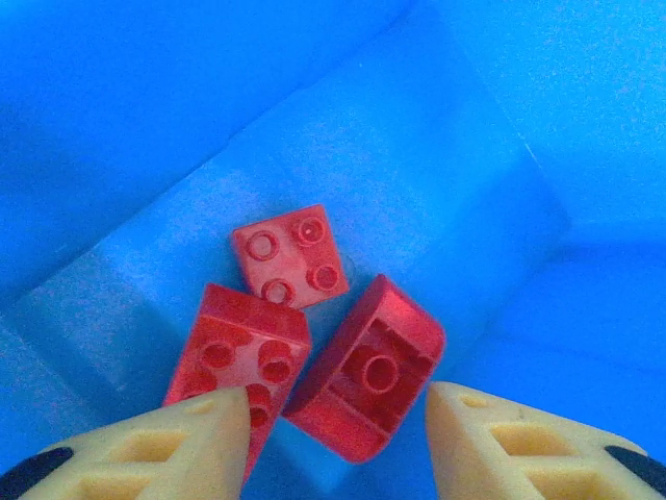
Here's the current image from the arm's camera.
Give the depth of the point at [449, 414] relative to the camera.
7.7 centimeters.

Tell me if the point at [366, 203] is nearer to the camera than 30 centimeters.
Yes.

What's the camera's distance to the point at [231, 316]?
10.9 centimeters.

